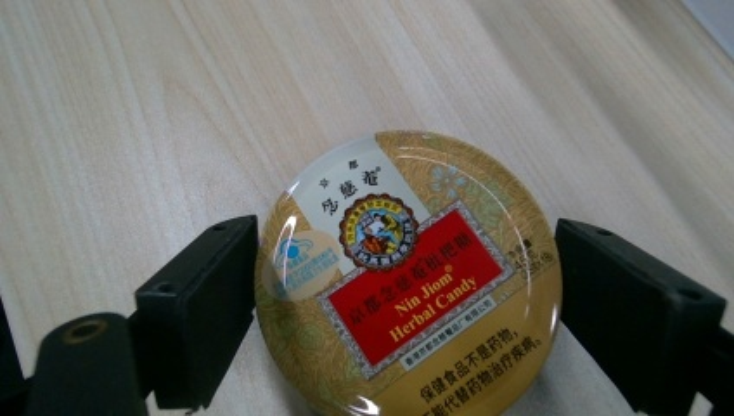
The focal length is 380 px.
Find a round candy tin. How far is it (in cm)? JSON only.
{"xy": [409, 281], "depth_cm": 7.1}
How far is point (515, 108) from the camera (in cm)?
11.9
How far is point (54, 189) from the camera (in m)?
0.118
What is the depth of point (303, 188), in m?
0.076
